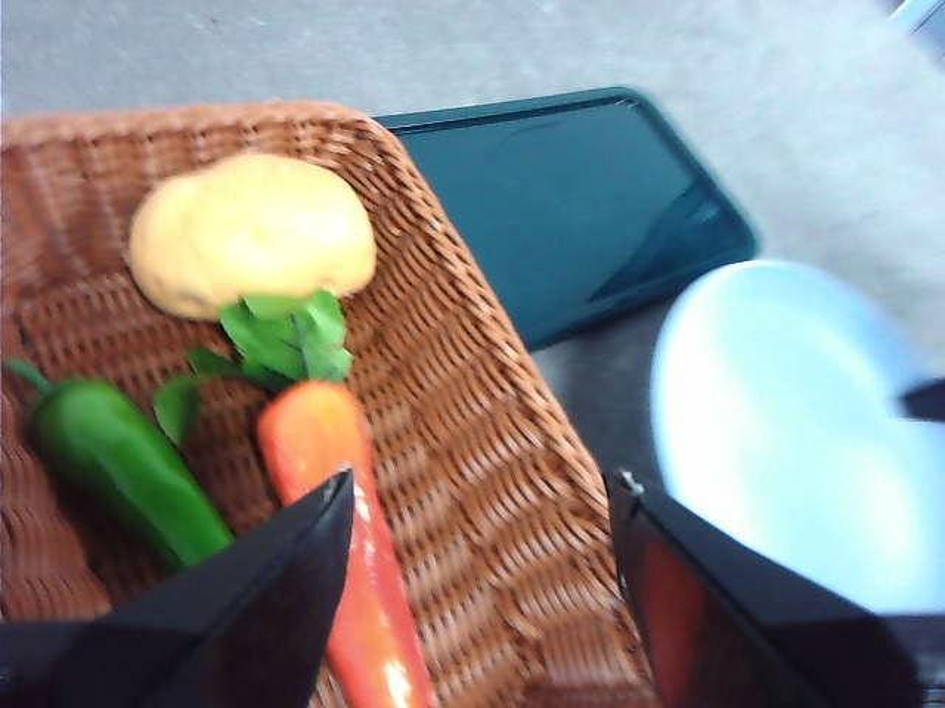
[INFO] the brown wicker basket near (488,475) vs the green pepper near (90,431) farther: the brown wicker basket
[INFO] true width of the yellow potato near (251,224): 55 millimetres
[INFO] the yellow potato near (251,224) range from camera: 247 millimetres
